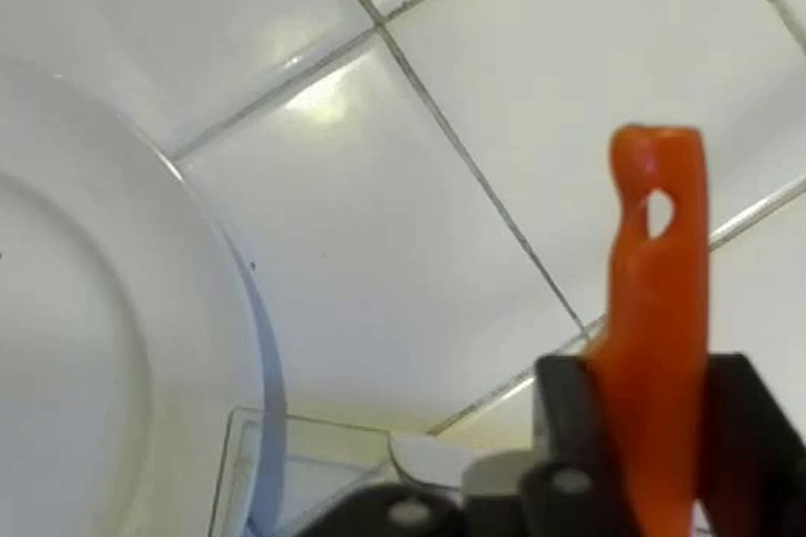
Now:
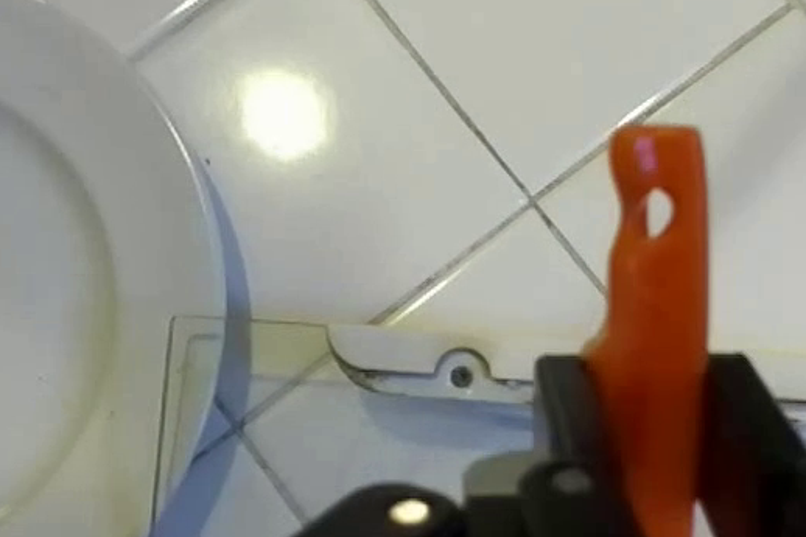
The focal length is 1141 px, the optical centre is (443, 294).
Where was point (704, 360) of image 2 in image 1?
on the gripper
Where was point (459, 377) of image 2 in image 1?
hidden
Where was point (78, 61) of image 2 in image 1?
[127, 161]
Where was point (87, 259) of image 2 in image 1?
[124, 364]
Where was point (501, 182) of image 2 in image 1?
[554, 310]
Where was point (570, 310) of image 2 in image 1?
hidden
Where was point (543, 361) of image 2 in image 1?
on the gripper
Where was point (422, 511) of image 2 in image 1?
on the gripper
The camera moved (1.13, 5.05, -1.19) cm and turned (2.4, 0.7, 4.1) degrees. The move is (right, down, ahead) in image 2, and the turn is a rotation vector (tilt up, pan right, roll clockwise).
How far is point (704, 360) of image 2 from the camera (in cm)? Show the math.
Match in image 1: it moves with the camera, so can't triangulate
Depth ≈ 16.5 cm
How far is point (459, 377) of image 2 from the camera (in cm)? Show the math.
Match in image 1: hidden, so can't triangulate
Depth ≈ 30.8 cm
